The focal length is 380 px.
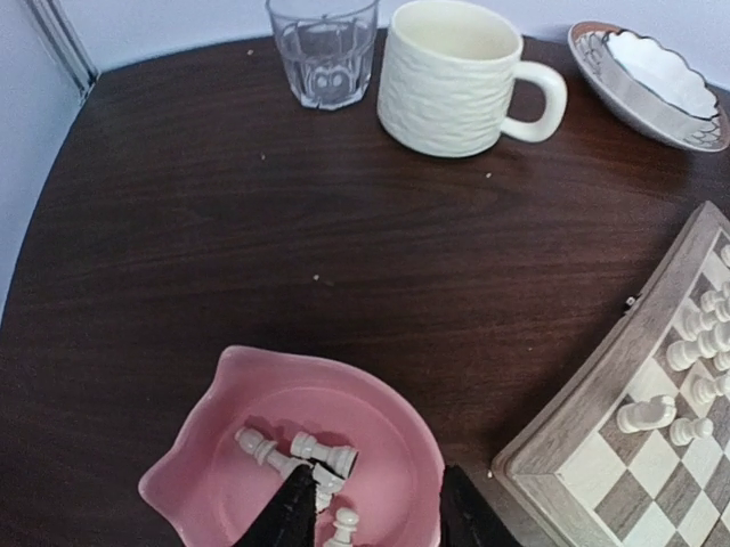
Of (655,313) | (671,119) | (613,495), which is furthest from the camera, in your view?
(671,119)

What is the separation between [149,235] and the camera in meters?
0.24

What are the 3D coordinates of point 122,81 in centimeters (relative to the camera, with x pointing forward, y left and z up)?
(32.3, 28.2, 22.7)

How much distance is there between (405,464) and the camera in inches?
6.93

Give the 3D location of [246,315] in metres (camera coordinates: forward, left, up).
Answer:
(0.221, 0.077, -0.018)

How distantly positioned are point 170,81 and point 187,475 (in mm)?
361

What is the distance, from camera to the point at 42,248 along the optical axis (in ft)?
0.78

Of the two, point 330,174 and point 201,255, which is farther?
point 330,174

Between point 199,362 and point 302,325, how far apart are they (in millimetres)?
67

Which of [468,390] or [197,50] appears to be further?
[197,50]

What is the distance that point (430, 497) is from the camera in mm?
152

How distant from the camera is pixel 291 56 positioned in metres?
0.25

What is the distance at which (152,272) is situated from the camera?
231 millimetres

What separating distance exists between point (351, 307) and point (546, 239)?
0.459 feet

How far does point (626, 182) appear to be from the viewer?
0.27 meters

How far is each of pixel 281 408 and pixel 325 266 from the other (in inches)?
3.54

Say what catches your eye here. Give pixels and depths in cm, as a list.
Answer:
- pink bowl [228, 376]: 15.9 cm
- pawn [342, 528]: 15.8 cm

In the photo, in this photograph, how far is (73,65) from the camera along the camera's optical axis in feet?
1.06
